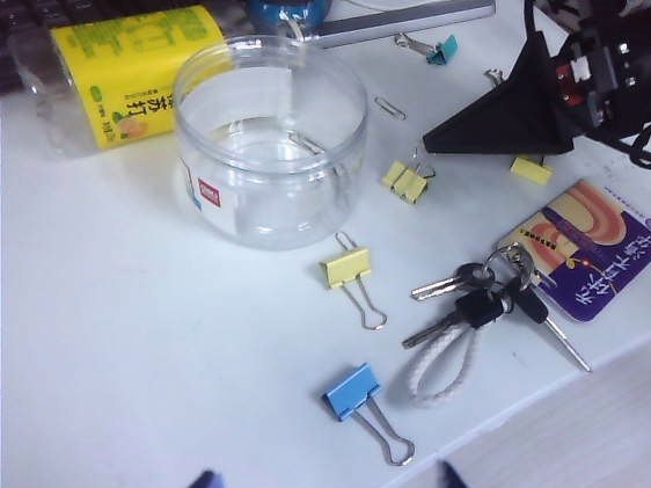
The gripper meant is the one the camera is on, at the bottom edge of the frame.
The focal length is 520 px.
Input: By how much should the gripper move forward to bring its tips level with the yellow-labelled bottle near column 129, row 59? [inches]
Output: The yellow-labelled bottle near column 129, row 59: 9.2 inches.
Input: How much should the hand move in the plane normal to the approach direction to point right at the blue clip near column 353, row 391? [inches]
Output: Aligning the claw with the blue clip near column 353, row 391 in the end effector's frame takes 0.2 inches to the left and 3.6 inches down.
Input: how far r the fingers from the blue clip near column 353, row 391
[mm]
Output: I estimate 155 millimeters.
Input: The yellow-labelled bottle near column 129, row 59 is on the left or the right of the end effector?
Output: My answer: left.
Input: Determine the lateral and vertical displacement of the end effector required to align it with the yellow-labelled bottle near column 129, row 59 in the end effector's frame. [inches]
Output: Go 5.0 inches to the left and 1.6 inches up.
